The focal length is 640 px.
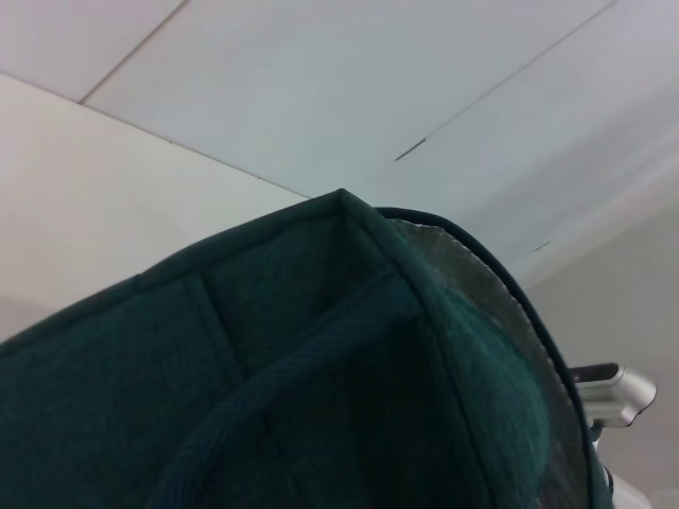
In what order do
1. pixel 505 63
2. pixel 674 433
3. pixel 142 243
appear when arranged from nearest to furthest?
pixel 142 243, pixel 505 63, pixel 674 433

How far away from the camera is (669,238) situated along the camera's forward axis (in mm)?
1569

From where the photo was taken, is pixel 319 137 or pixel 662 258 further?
pixel 662 258

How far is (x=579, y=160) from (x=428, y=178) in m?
0.311

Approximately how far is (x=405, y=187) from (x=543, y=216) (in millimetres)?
451

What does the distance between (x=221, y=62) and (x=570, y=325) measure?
4.463 feet

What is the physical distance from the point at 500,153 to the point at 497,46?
0.239 meters

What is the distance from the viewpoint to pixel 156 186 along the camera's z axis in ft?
1.720

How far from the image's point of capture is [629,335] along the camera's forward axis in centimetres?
158.7

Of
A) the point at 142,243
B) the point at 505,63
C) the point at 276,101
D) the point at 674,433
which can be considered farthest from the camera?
the point at 674,433

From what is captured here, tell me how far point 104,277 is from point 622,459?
4.954 feet

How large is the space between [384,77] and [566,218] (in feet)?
2.521

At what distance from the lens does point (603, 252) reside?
161.8 centimetres

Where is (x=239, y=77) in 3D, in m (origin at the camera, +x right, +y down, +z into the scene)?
(-0.076, -0.146, 0.526)

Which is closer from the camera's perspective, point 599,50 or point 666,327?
point 599,50

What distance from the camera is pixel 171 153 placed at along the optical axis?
1.847ft

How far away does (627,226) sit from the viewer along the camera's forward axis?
5.055 feet

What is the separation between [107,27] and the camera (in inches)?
17.05

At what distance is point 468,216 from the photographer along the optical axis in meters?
1.020

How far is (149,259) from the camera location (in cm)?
46.7

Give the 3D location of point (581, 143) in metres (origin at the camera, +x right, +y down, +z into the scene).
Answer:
(0.361, -0.165, 0.944)

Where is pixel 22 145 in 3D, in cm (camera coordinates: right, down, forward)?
(-20.1, -7.2, 42.3)

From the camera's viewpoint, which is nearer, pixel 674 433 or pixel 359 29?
pixel 359 29
